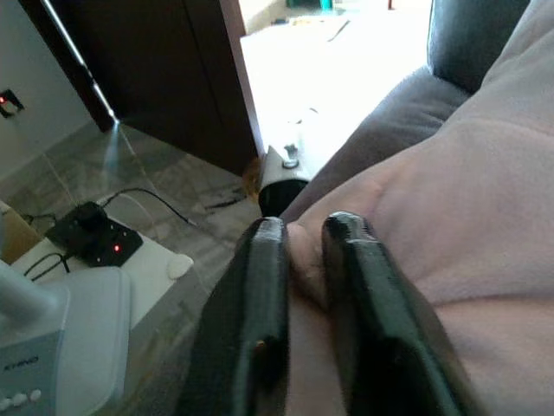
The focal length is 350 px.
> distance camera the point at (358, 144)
It's about 43.3 centimetres away.
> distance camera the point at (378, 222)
It's about 10.3 centimetres away.
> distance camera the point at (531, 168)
It's about 8.7 centimetres away.
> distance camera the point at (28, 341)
It's about 48.8 centimetres away.
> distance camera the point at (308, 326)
It's about 8.8 centimetres away.
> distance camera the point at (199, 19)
It's about 88.1 centimetres away.
